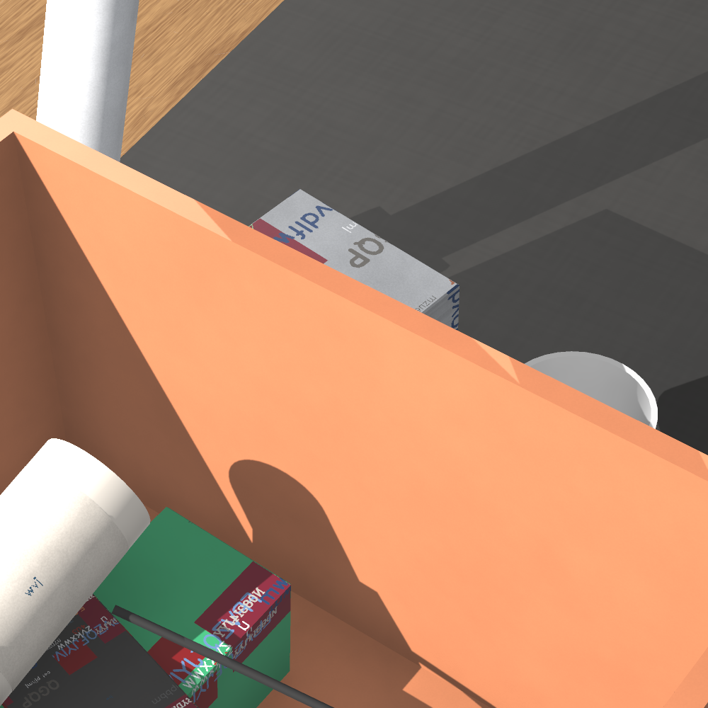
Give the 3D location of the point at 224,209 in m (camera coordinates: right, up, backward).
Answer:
(-0.074, 0.083, -1.178)

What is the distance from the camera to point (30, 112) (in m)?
2.510

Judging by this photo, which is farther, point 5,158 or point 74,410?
point 74,410

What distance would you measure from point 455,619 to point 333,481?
0.082 metres

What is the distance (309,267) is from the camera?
2.704 feet

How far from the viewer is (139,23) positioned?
2.632m

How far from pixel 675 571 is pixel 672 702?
0.382ft

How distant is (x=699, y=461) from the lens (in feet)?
2.460

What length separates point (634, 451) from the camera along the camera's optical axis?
2.488 ft

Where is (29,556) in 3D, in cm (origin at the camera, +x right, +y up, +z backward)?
(-13.1, -8.2, -82.6)

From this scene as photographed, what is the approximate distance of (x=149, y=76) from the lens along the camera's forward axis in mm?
2556

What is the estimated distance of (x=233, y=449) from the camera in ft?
3.068

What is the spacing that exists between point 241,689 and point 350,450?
0.123 metres

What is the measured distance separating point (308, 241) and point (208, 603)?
170 mm

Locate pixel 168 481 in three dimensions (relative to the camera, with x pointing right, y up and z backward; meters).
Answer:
(-0.090, -0.062, -0.991)

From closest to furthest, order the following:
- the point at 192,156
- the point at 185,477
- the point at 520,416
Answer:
the point at 520,416, the point at 185,477, the point at 192,156

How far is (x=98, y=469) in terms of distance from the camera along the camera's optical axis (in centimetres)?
84.5

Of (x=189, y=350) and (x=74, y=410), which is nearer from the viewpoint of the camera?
(x=189, y=350)

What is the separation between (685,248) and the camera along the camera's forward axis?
3.775 feet

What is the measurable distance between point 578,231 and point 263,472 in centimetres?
31.1

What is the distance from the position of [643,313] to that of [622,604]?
321 mm

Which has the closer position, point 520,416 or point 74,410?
point 520,416

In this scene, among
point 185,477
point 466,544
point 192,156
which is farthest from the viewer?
point 192,156
